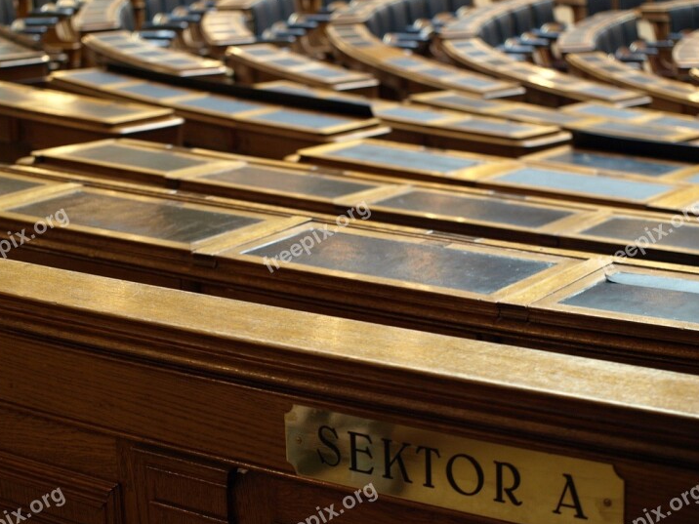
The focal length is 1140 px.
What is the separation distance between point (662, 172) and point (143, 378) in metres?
2.33

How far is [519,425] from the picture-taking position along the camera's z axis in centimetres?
109

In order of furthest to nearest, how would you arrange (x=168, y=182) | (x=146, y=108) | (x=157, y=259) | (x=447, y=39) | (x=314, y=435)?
(x=447, y=39) → (x=146, y=108) → (x=168, y=182) → (x=157, y=259) → (x=314, y=435)

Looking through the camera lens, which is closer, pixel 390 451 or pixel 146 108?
pixel 390 451

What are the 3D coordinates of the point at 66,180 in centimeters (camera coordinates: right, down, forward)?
(-68, -20, 275)

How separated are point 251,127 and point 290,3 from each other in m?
5.55

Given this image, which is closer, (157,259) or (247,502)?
(247,502)

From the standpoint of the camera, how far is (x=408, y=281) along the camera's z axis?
1908 mm

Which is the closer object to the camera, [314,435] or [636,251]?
[314,435]

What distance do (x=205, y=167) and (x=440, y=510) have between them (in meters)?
2.02

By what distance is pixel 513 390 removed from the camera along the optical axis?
1080mm

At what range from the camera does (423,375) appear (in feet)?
3.69

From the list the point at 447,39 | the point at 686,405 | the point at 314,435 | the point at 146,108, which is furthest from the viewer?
the point at 447,39

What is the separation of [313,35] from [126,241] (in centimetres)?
616

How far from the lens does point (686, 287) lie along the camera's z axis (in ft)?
6.17

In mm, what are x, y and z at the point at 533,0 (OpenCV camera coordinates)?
(1520, -2161, 9409)

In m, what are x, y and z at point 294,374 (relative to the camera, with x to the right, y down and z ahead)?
(-0.06, 0.12, 1.22)

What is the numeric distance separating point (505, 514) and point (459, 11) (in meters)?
9.00

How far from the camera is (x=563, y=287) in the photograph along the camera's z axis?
6.12 ft

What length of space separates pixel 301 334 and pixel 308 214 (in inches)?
47.0

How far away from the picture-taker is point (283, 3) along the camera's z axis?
29.2 feet

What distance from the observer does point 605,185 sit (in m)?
2.99

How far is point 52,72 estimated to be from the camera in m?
5.27
